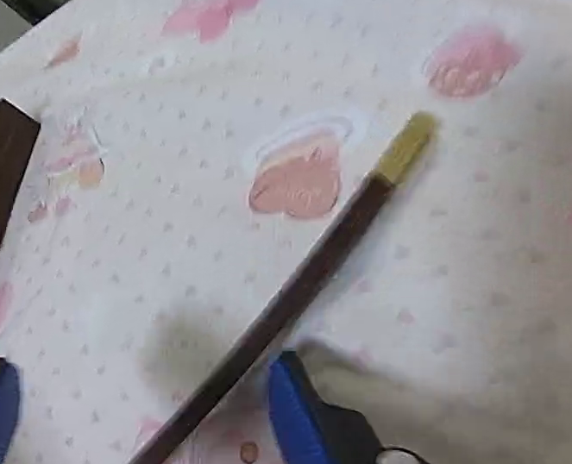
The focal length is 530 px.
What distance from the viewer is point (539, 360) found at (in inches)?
4.02

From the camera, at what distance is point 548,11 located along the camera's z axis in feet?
0.439

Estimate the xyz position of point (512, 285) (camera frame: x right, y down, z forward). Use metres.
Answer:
(0.052, 0.012, 0.112)

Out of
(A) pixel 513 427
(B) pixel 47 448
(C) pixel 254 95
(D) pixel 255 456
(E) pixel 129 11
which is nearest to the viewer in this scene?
(A) pixel 513 427

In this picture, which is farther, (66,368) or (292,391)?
(66,368)

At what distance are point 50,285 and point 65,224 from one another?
28 mm

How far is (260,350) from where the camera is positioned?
0.136m

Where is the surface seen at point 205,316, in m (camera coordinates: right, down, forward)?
(-0.023, 0.024, 0.150)

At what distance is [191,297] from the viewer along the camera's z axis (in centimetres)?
15.6

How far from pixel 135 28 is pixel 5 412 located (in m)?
0.210

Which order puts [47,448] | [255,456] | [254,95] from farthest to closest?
[254,95] → [47,448] → [255,456]

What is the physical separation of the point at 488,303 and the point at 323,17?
117 millimetres

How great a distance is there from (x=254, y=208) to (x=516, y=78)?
0.086 meters

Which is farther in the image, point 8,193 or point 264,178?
point 8,193

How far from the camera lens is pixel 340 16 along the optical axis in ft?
0.577

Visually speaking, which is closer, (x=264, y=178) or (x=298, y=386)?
(x=298, y=386)

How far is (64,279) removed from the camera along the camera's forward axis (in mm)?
189

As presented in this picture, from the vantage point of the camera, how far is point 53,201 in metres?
0.217

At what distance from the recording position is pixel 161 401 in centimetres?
14.3

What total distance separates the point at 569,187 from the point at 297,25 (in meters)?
0.116

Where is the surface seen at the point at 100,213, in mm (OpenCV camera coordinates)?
(-72, -7, 196)

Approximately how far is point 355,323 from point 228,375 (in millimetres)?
37

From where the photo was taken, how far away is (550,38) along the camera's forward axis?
13.0 cm
